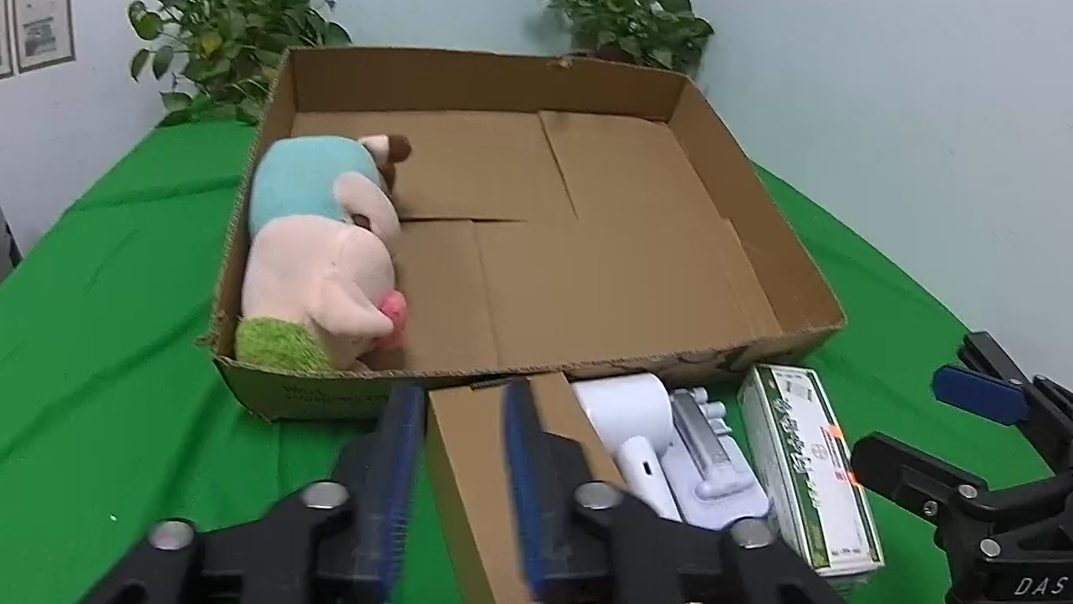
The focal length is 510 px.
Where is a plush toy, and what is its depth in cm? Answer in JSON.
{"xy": [323, 298], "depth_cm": 26.6}
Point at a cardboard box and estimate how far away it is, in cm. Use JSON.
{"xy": [592, 226], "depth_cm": 45.3}
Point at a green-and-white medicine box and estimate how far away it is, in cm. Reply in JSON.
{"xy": [801, 456], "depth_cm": 25.5}
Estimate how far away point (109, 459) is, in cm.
25.4
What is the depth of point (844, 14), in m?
0.630
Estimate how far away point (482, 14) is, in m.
1.247
